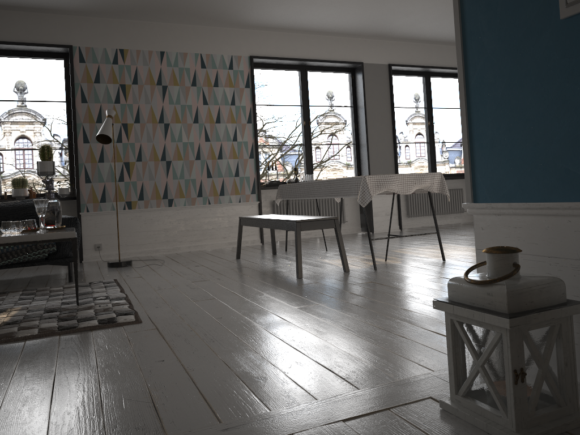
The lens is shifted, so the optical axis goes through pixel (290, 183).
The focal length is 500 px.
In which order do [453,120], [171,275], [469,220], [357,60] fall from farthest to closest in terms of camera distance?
[453,120] > [469,220] > [357,60] > [171,275]

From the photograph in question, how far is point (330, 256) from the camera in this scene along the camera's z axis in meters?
5.16

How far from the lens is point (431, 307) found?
2.74 meters

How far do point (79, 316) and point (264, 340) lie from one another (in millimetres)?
1263

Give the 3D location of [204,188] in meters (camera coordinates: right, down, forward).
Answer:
(-1.14, 0.07, 6.65)

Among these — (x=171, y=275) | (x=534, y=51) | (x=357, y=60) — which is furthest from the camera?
(x=357, y=60)

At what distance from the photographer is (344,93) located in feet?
142

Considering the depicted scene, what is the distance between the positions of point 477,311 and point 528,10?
945 mm

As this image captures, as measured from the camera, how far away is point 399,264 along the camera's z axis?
4392 mm

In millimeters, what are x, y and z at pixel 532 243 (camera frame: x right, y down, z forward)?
(769, 192, 1592)

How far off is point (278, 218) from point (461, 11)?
2850 millimetres

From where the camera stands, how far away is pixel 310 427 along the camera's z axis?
4.66 feet

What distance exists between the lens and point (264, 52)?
708 cm

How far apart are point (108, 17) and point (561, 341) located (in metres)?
6.23

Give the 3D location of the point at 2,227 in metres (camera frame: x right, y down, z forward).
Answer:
(-2.07, 0.32, 3.61)

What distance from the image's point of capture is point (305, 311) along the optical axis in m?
2.83

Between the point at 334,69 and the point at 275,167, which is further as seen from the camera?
the point at 334,69

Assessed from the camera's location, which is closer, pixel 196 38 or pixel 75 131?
pixel 75 131

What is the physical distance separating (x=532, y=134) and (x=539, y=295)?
519 mm

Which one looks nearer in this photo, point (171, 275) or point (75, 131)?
point (171, 275)

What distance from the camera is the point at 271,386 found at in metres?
1.75

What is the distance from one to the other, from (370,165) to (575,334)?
6275mm

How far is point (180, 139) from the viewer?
656cm
